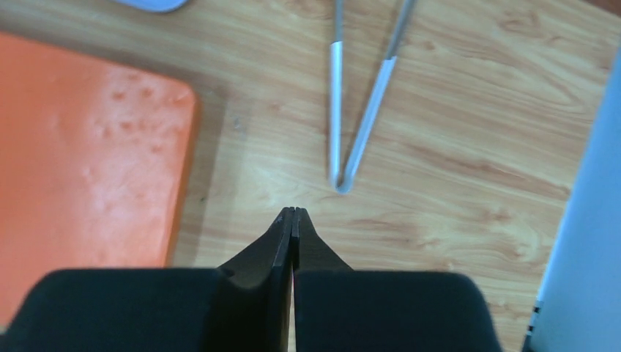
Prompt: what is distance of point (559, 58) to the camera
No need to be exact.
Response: 38 centimeters

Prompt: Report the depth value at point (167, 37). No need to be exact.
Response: 28 centimeters

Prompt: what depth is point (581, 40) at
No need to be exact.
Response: 39 centimeters

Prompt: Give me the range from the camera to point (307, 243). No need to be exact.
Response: 10 centimeters

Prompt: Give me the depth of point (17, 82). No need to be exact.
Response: 20 centimeters

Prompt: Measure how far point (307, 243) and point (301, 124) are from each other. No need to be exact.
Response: 23 centimeters

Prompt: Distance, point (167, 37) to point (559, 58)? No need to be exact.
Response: 45 centimeters

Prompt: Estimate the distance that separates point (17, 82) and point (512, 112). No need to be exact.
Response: 47 centimeters

